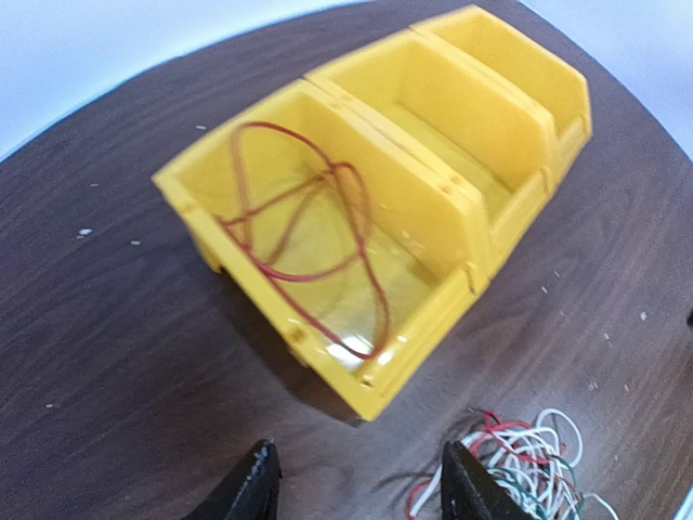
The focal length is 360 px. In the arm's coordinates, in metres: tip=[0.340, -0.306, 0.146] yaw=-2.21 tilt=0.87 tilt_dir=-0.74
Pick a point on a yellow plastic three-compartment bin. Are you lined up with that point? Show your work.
Yellow plastic three-compartment bin: at (460, 148)
Going straight down, the gripper lands at: (333, 444)
Error right in the image ≈ 0.107 m
Error up in the image ≈ 0.243 m
Image right, in the arm's axes = (cos(yaw), sin(yaw)) = (cos(-2.21), sin(-2.21)) = (-0.597, -0.803)
Image up, in the arm's axes = (-sin(yaw), cos(yaw)) = (0.803, -0.597)
Move = error right · image right + error up · image up = 0.107 · (-0.597, -0.803) + 0.243 · (0.803, -0.597) = (0.131, -0.231) m
New position = tip + move = (0.340, -0.306) + (0.131, -0.231) = (0.471, -0.537) m
Distance to move = √(0.131² + (-0.231)²) = 0.266 m
Lined up (within 0.02 m)? 0.266 ≥ 0.02, so no
